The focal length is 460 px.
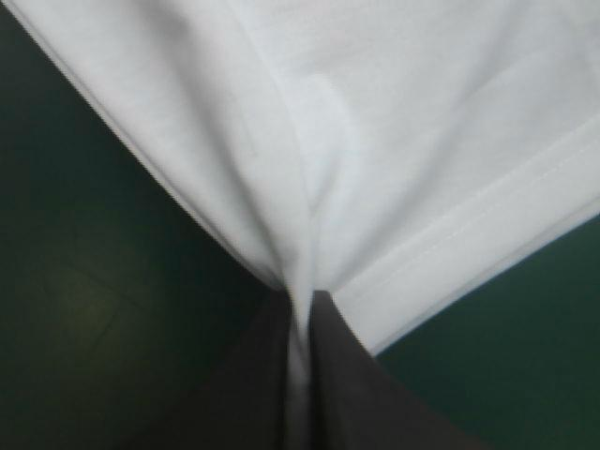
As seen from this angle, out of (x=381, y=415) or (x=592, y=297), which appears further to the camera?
(x=592, y=297)

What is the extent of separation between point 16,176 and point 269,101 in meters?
0.081

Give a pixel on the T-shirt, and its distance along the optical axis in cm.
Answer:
(394, 141), 14.5 cm

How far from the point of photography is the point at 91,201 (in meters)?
0.144

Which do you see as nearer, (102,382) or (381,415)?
(381,415)

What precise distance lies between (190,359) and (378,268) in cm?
6.6

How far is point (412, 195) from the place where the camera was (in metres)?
0.146

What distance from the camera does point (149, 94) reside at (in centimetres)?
14.1

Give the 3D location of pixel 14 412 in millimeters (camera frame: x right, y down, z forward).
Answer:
(-89, 67, 148)

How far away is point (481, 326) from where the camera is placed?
5.83 inches

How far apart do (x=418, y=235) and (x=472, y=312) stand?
0.098 feet

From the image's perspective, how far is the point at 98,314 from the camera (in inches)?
5.77

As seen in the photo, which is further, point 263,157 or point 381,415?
point 263,157

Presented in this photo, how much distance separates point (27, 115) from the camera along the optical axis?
142mm

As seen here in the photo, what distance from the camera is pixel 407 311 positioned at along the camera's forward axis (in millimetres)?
145

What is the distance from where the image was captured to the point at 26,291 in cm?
14.5

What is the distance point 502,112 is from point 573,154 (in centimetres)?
2.6

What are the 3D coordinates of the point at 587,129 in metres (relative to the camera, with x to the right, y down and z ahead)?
(0.092, -0.023, 0.148)
